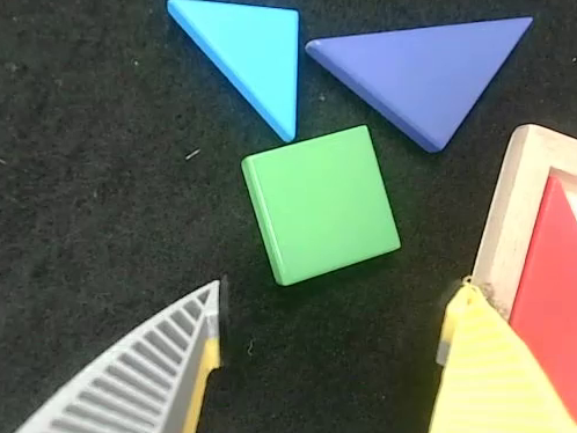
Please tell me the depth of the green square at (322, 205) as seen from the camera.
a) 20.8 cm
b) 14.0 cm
b
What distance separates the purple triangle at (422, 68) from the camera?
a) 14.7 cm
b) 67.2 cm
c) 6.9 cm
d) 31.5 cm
a
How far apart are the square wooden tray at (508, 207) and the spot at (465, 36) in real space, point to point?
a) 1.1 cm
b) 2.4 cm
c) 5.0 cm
c
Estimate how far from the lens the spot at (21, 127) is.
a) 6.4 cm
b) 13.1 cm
b
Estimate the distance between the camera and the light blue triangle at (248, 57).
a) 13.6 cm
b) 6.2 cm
a
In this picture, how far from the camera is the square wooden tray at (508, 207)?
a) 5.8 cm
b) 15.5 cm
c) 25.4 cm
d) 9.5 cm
b
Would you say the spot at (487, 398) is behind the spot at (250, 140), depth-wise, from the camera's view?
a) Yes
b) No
b
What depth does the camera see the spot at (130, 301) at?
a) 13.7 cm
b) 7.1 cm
a
